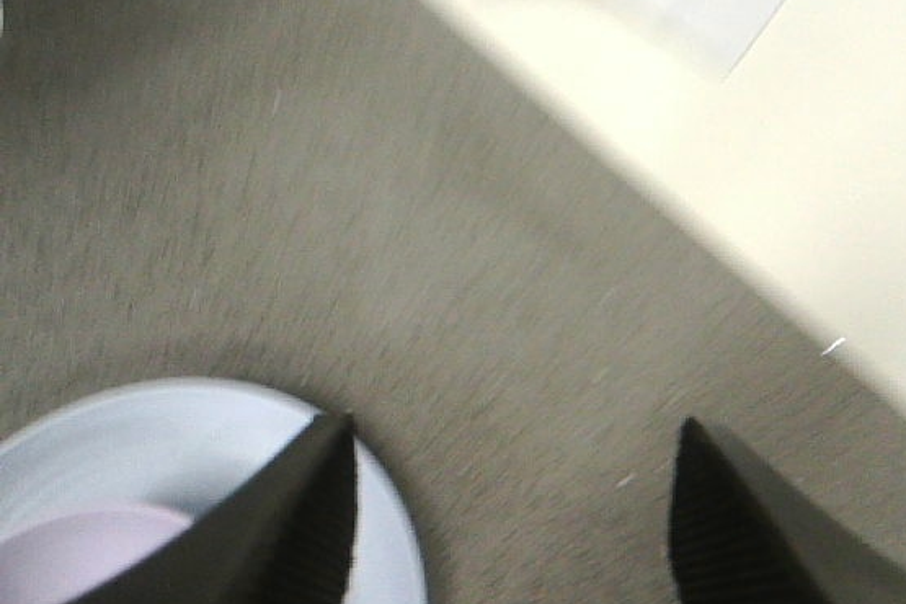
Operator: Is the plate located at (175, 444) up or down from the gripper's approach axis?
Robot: You'd move down.
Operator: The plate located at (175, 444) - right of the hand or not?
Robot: no
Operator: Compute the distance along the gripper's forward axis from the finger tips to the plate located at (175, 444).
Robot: Roughly 21.5 centimetres ahead of the tips.
